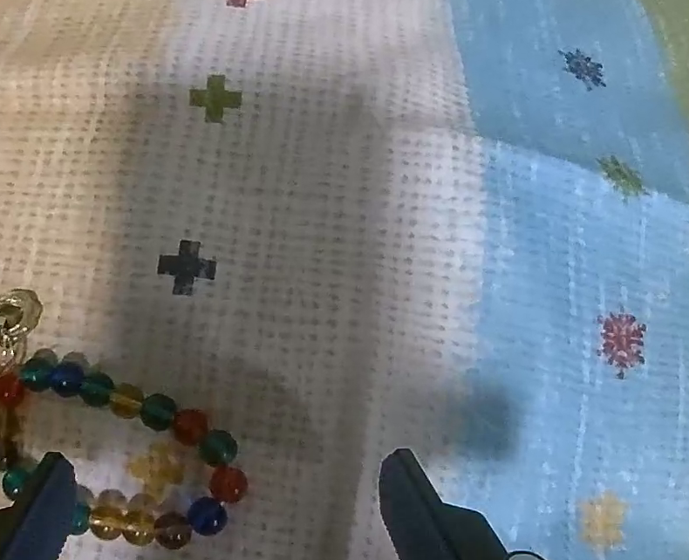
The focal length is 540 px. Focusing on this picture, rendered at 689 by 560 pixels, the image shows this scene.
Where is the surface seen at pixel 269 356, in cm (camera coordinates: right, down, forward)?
(-2.0, 2.0, 14.0)

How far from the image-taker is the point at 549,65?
195 mm

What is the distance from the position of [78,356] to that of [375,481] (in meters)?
0.087

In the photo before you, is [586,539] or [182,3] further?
[182,3]

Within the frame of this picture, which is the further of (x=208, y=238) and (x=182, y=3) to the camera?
(x=182, y=3)

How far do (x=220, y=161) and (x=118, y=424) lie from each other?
82mm

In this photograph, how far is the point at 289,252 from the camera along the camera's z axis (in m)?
0.150

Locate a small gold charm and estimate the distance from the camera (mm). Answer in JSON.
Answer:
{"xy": [12, 315], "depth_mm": 131}

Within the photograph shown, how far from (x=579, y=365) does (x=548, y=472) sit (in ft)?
0.112

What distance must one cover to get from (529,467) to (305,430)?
2.63 inches

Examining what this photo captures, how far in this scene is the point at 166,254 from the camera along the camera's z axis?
0.473 feet

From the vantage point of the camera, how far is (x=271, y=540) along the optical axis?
124 millimetres

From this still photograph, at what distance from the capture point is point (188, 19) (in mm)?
172

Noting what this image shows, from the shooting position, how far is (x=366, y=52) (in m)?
0.178

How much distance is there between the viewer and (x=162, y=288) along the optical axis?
14.1 cm

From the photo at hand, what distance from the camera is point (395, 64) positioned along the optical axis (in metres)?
0.178

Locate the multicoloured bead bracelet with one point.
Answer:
[143,450]

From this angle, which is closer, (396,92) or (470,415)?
(470,415)

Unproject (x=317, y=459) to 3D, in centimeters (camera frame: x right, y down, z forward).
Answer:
(-0.6, 4.6, 13.3)
